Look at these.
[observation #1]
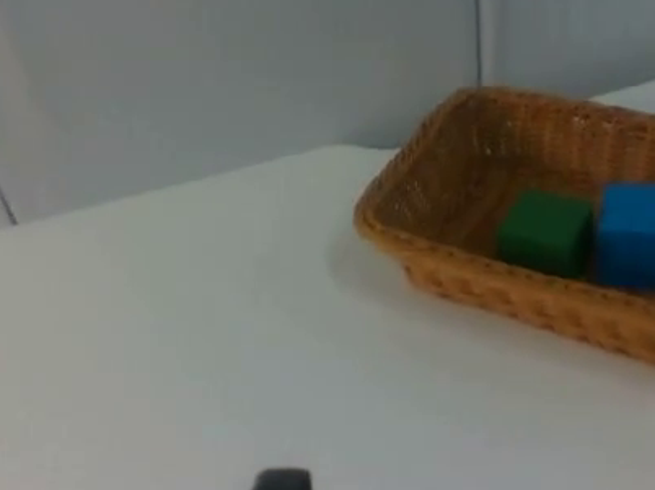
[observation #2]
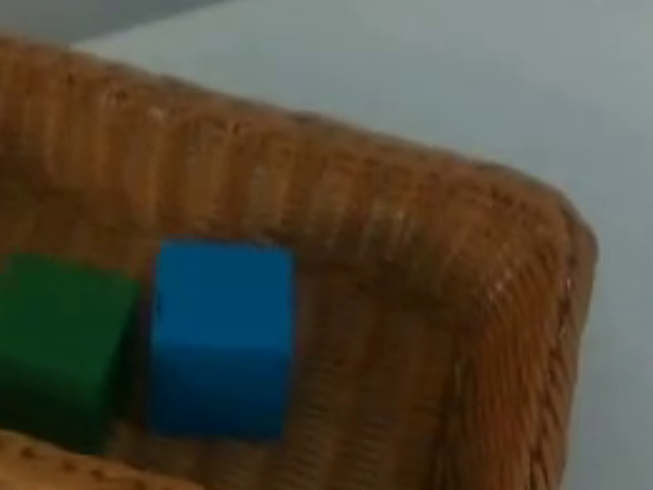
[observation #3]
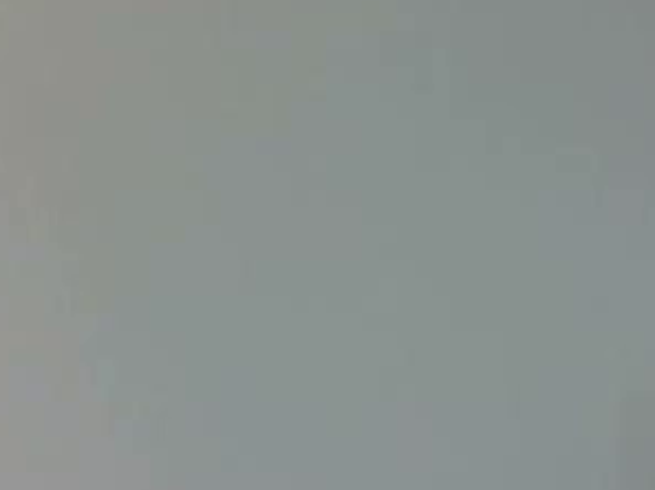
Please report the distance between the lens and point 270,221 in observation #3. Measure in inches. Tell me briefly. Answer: 21.8 inches.
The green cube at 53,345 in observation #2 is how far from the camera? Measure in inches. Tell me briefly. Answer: 20.1 inches, roughly.
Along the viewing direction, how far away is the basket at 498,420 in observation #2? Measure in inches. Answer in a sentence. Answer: The depth is 21.5 inches.
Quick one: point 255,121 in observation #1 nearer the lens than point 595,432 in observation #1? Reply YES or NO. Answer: NO
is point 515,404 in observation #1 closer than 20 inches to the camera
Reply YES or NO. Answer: NO
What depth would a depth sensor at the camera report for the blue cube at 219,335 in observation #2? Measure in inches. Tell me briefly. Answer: Estimated at 20.6 inches.
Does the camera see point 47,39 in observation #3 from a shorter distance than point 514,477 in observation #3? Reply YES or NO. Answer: NO
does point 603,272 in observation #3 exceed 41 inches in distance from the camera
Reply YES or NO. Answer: NO
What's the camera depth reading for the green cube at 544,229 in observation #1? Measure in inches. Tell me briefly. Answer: Approximately 24.7 inches.
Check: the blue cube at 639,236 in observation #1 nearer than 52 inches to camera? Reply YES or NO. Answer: YES
